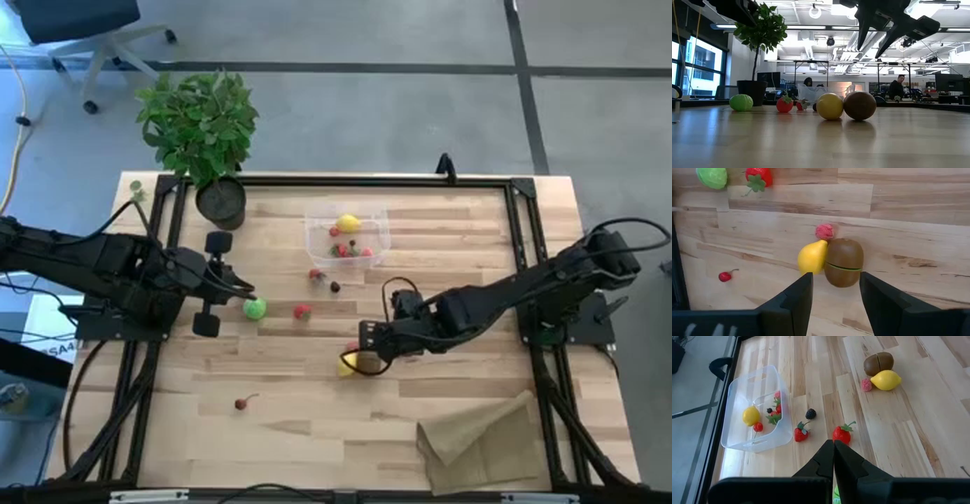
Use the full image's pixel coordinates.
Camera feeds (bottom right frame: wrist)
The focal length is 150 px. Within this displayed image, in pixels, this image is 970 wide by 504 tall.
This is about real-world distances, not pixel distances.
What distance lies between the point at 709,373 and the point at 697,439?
3.535 feet

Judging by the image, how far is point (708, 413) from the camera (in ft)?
6.12

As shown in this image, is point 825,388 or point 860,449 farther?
point 825,388

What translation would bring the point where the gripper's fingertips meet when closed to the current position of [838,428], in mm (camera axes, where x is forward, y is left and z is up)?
(192, -23, 6)

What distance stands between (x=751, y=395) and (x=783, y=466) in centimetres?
25.4

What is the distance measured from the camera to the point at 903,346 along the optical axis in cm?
37.0

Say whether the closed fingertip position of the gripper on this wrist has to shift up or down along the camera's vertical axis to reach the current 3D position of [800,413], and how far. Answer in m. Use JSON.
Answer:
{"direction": "up", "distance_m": 0.040}

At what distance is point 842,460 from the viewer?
0.257ft

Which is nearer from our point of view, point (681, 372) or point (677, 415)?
point (677, 415)

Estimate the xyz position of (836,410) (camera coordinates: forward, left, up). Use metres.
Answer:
(0.351, -0.032, 0.024)

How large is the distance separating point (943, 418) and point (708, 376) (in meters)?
2.81

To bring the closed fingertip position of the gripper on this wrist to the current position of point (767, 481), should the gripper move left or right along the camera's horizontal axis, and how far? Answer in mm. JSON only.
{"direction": "left", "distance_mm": 22}

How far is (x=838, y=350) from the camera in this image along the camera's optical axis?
0.43 m

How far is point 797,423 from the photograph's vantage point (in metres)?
0.37

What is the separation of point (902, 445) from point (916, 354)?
0.742 ft

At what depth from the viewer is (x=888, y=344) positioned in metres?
0.39

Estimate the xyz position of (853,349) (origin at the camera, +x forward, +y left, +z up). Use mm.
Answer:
(417, -86, 200)

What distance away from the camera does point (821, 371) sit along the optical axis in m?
0.42

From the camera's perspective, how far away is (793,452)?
0.34 meters

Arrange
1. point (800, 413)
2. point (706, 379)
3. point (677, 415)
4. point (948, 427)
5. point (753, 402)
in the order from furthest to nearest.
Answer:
1. point (706, 379)
2. point (677, 415)
3. point (753, 402)
4. point (800, 413)
5. point (948, 427)

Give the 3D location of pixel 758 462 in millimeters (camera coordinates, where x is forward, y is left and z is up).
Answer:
(354, 149, -96)

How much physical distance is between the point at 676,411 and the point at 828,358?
2.64m

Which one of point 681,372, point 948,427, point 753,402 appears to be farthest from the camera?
point 681,372

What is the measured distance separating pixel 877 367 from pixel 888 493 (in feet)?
1.12

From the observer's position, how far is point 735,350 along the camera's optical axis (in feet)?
1.88

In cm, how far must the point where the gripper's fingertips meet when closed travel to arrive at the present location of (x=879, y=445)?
20.8
